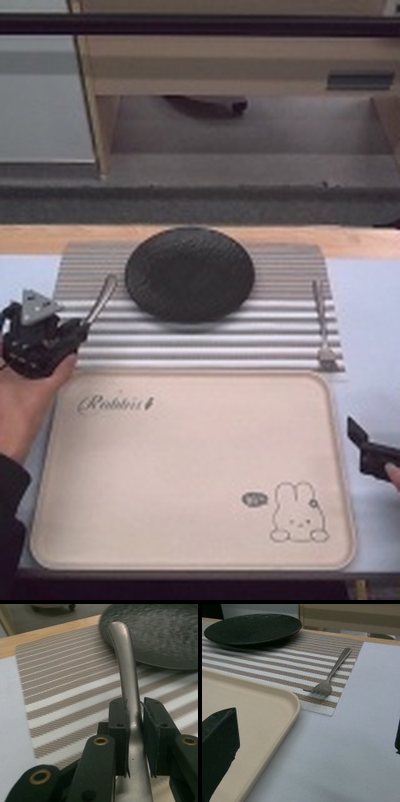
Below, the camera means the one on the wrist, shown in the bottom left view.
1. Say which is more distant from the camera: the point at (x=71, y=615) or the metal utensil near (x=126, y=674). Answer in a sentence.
From the camera's viewpoint, the farther of the point at (x=71, y=615) and the metal utensil near (x=126, y=674) is the point at (x=71, y=615).
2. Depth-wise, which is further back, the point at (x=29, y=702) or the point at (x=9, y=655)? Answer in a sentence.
As for the point at (x=29, y=702) and the point at (x=9, y=655), the farther away is the point at (x=9, y=655).
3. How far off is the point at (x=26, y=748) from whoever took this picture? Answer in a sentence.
Along the camera's viewing axis, the point at (x=26, y=748) is 6.9in out.
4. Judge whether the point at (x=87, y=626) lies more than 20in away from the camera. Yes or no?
no
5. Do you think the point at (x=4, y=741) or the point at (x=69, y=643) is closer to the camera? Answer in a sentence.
Comparing the point at (x=4, y=741) and the point at (x=69, y=643), the smaller distance from the camera belongs to the point at (x=4, y=741).
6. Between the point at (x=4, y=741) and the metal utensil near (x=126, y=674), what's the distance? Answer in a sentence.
The actual distance between the point at (x=4, y=741) and the metal utensil near (x=126, y=674) is close to 5.5in.
